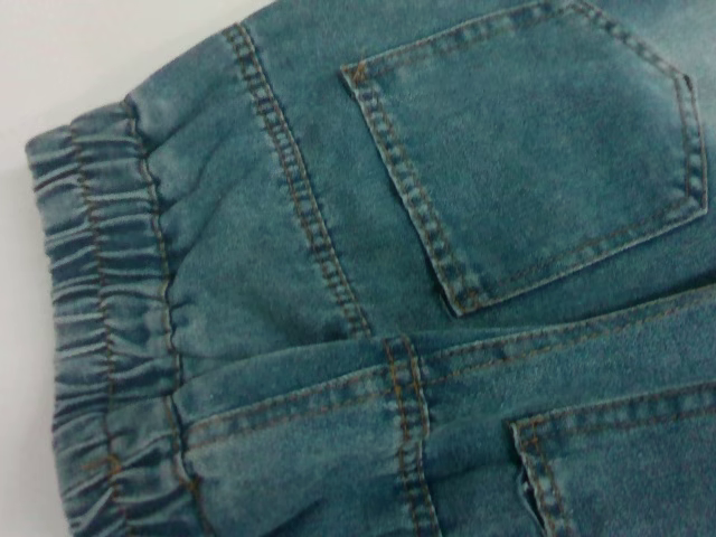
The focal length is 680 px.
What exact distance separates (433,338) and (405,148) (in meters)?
0.087

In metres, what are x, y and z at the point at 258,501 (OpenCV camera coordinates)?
(-0.026, 0.067, 0.199)

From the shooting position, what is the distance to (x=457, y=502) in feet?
0.684

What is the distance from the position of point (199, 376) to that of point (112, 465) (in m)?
0.036

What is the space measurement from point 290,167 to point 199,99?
45 mm

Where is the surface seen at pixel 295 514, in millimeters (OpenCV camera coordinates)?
(-16, 71, 202)

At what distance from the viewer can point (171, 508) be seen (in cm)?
20.1

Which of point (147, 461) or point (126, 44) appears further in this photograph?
point (126, 44)

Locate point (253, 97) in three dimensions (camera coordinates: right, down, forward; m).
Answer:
(-0.037, -0.069, 0.269)

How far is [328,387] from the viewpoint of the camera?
0.668 feet

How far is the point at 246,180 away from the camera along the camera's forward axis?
0.836ft

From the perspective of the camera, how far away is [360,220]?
9.89 inches

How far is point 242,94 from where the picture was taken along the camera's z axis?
10.58 inches

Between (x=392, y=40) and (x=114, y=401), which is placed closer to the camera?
(x=114, y=401)

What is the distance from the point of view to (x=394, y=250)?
0.247m

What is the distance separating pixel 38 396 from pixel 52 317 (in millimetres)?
28

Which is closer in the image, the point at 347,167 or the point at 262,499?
the point at 262,499

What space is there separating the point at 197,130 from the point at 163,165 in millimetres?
20

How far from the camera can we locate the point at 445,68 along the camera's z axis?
27.8 centimetres

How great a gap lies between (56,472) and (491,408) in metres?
0.139

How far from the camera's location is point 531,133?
0.263 m
